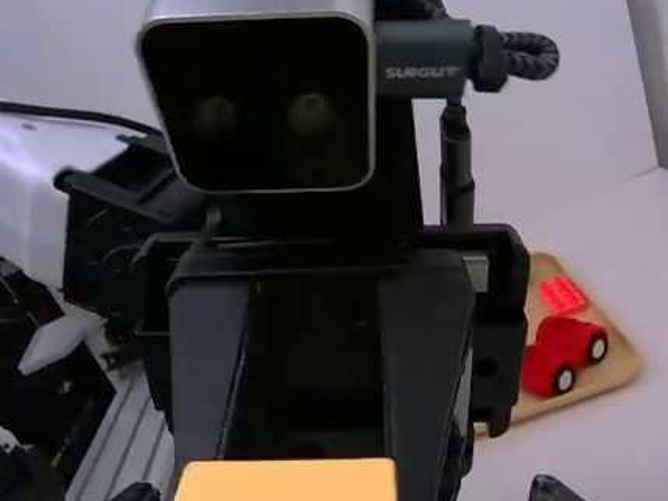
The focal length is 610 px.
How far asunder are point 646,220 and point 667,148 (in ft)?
0.542

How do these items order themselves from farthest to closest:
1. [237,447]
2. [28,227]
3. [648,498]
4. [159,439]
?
1. [159,439]
2. [648,498]
3. [28,227]
4. [237,447]

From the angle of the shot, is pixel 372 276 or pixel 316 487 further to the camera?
pixel 372 276

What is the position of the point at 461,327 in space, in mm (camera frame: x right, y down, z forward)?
(26, 16, 124)

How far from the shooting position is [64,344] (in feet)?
3.472

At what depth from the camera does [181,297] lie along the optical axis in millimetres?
135

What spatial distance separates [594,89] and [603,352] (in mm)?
409

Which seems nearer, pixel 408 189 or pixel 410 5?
pixel 410 5

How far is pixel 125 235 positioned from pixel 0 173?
54mm

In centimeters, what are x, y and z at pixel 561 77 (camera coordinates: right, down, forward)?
(29.1, -22.2, 79.3)

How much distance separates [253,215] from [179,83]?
4.8cm

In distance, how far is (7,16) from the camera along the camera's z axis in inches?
28.75

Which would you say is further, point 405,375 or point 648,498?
point 648,498

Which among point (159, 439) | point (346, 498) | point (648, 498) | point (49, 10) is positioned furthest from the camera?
point (49, 10)

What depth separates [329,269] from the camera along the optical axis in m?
0.139

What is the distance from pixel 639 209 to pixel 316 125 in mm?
752

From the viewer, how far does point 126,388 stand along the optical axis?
81.3 centimetres

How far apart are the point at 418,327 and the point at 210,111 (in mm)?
59

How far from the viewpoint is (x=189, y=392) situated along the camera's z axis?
0.117 metres

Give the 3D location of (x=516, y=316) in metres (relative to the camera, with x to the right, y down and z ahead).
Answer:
(0.049, 0.018, 0.162)

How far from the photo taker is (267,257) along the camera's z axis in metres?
0.145

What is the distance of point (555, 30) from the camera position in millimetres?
771

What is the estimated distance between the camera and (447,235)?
0.517ft
